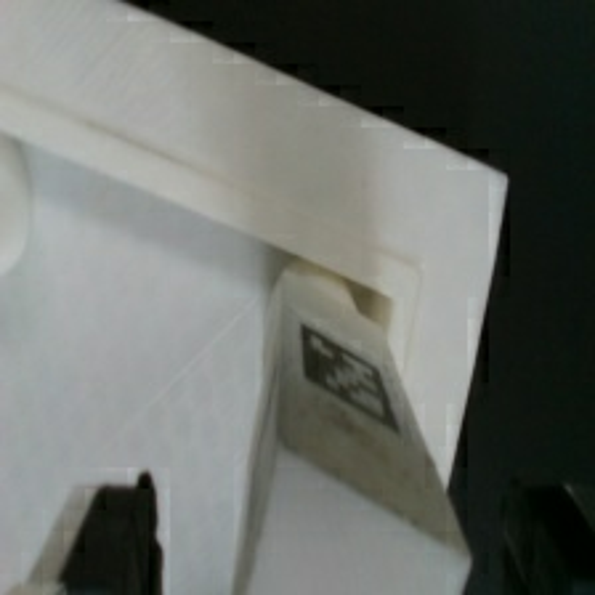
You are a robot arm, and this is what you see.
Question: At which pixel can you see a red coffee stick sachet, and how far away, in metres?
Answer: This photo doesn't show any red coffee stick sachet.

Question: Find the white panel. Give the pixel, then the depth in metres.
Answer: column 160, row 293, 0.146 metres

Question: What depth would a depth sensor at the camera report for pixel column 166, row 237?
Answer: Looks like 0.144 metres.

